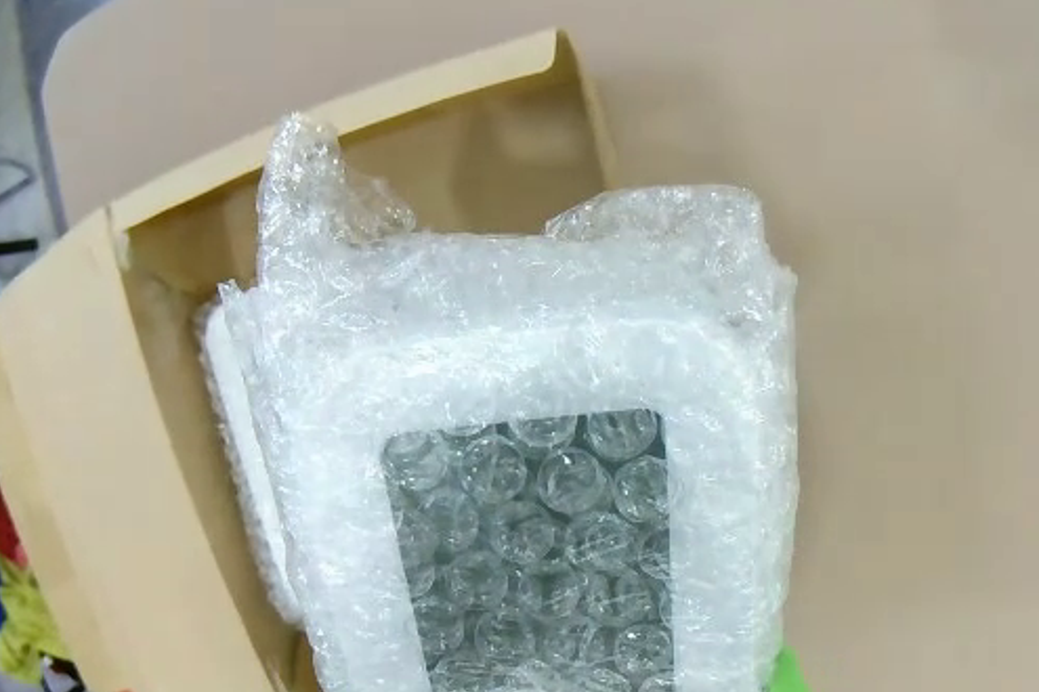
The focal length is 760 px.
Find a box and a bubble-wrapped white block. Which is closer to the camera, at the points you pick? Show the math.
Box: pixel (82, 372), depth: about 28.0 cm
Bubble-wrapped white block: pixel (376, 330), depth: about 9.9 cm
Compare the depths: 9.9 < 28.0
Answer: bubble-wrapped white block
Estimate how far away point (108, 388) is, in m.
0.270
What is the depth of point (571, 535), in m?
0.109
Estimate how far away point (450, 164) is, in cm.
30.7
